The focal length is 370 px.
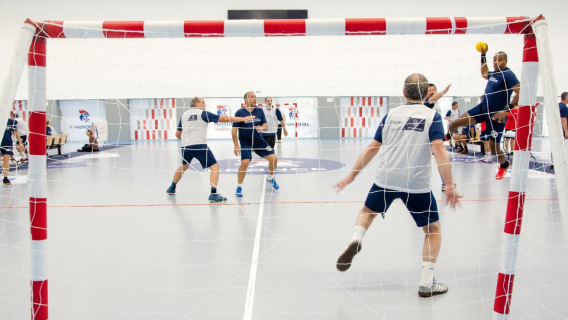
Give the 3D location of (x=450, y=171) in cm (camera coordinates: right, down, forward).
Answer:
(121, 9, 271)

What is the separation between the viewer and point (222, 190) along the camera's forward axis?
6.82 m

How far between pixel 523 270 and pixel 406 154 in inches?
63.3

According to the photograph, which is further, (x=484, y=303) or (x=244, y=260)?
(x=244, y=260)

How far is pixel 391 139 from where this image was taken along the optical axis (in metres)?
2.90

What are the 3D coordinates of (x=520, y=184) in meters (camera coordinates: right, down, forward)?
(1.54, 0.16, 2.43)

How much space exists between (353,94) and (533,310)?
17.4 m

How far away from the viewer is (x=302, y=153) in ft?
44.7

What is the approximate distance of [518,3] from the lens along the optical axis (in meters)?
18.3

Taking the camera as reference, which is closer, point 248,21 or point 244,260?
point 248,21

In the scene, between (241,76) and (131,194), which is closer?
(131,194)

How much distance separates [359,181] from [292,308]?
524 cm

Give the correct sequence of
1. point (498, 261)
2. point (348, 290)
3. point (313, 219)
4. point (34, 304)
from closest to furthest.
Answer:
point (34, 304)
point (348, 290)
point (498, 261)
point (313, 219)

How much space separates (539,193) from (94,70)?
19.0 m

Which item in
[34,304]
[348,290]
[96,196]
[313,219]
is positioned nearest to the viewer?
[34,304]

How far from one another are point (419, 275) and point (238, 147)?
4.07 metres

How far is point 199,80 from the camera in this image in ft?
63.3

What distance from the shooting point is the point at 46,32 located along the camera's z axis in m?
2.45

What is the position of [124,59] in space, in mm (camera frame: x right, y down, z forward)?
(-8018, -5062, 18797)

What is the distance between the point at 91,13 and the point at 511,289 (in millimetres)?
20676

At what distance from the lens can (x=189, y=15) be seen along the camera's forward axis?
18.6 meters

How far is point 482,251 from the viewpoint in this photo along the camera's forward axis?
3.76 metres

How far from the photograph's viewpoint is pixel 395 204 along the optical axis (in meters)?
5.69
